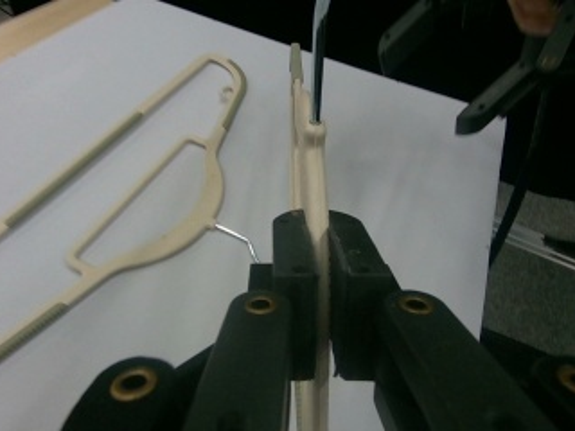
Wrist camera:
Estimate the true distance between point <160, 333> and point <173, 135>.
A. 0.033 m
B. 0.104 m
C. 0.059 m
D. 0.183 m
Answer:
D
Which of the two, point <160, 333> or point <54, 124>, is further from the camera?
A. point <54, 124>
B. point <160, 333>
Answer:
A
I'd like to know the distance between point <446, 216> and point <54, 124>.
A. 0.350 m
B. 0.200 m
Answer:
A
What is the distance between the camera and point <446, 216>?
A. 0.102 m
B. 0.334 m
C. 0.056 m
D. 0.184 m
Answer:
B
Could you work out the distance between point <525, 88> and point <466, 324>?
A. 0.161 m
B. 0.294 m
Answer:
A
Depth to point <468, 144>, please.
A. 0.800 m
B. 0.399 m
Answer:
B
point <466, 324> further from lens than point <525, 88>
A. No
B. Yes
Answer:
B
